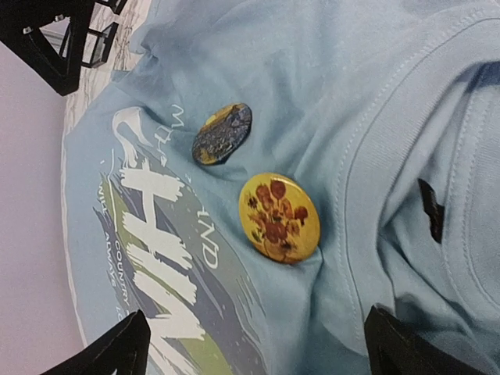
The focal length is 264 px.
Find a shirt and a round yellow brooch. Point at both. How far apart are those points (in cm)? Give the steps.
Shirt: pixel (328, 87), depth ≈ 11.3 cm
Round yellow brooch: pixel (279, 218), depth ≈ 11.3 cm
Offset across the image ≈ 6.5 cm
Depth offset = 11.3 − 11.3 = 0.0 cm
Straight-line distance = √(offset across the image² + depth offset²) = √(6.5² + 0.0²) = 6.5 cm
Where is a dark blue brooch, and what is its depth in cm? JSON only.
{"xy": [223, 132], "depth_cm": 15.2}
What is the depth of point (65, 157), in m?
0.46
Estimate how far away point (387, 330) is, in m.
0.07
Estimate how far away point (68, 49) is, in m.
0.13
